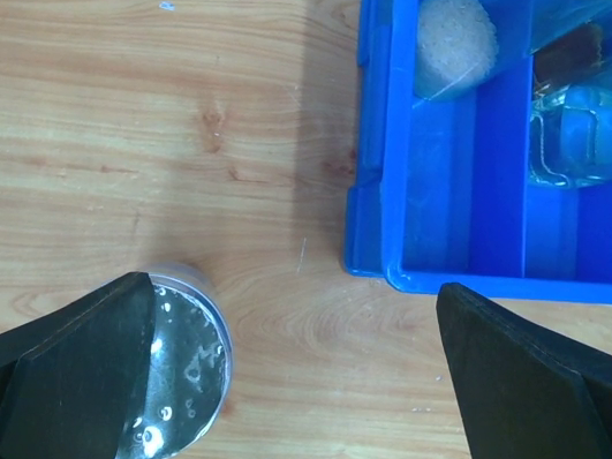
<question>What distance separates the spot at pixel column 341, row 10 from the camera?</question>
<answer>0.328 m.</answer>
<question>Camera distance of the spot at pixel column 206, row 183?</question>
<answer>That's 0.305 m.</answer>
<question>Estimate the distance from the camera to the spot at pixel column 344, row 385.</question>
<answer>0.318 m from the camera.</answer>
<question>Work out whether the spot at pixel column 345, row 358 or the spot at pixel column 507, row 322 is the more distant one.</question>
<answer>The spot at pixel column 345, row 358 is more distant.</answer>
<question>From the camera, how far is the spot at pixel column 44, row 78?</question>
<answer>0.287 m, roughly.</answer>
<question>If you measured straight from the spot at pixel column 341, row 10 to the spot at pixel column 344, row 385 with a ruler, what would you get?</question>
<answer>Looks like 0.244 m.</answer>
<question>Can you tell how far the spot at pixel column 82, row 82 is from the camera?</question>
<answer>Around 0.291 m.</answer>
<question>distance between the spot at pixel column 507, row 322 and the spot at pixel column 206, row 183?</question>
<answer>Approximately 0.228 m.</answer>
